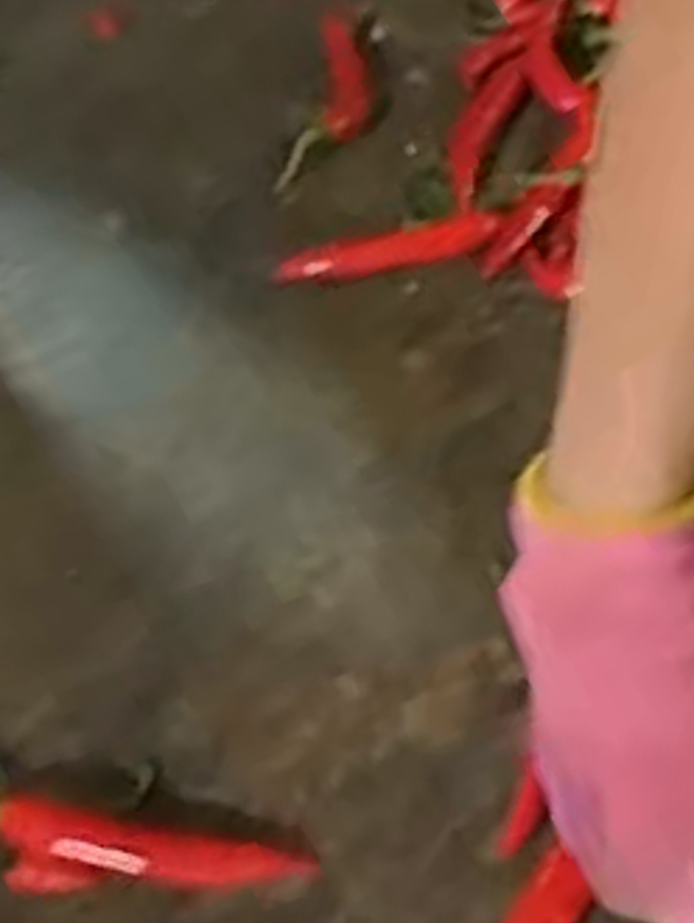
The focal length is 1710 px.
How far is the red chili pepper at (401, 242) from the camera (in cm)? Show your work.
Edge pixels: (275, 278), (500, 226)
Real size ≈ 10.4 cm
Size in pixels = √((500 − 275)² + (278 − 226)²) = 231 px
Distance = focal length × real size / size in pixels = 1710 × 10.4 / 231 = 77.0 cm
